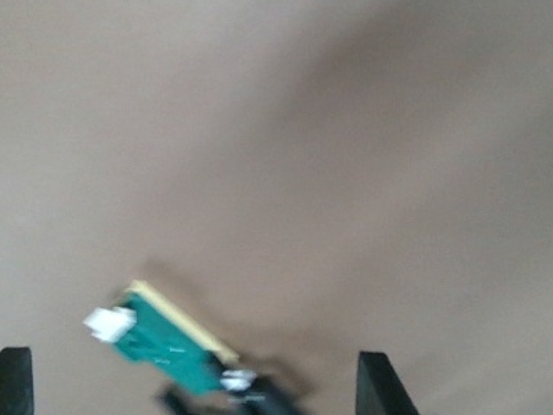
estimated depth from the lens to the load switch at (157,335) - 0.486 metres
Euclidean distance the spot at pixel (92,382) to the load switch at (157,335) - 0.144 metres
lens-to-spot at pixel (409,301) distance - 0.499 metres
